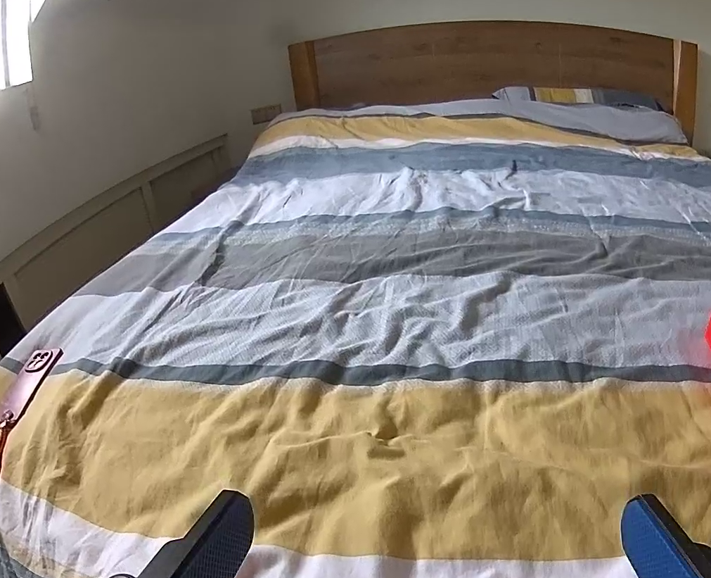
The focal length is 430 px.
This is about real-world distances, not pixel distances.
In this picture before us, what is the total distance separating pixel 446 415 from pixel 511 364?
0.09 m

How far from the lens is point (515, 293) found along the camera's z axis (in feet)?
1.60

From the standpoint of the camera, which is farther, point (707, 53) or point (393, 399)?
point (707, 53)

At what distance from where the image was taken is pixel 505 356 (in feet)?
1.27

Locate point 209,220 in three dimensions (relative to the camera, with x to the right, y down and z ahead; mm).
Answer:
(-336, -163, 948)

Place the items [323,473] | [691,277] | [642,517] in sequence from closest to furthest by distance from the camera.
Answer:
[642,517] → [323,473] → [691,277]

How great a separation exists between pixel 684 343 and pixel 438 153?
985 millimetres

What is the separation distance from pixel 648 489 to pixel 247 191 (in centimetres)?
111.0

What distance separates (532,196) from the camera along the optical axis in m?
0.80

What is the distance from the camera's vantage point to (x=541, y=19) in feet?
5.01

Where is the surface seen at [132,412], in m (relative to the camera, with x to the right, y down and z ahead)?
(-0.245, 0.117, 0.410)

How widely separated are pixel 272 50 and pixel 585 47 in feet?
4.71

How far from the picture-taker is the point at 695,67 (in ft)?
4.37

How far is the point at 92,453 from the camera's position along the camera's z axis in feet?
1.22

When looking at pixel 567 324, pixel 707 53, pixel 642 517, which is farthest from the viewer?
pixel 707 53

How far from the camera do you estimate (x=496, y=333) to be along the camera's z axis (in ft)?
1.38

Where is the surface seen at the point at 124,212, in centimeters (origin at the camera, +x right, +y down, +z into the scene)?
(-93.4, -33.7, 155.3)

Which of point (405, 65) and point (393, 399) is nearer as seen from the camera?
point (393, 399)

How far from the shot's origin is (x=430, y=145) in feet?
4.38

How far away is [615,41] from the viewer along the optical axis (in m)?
1.45

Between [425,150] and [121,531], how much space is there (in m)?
1.25

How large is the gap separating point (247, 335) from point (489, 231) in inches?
15.72

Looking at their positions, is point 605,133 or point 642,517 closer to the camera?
point 642,517
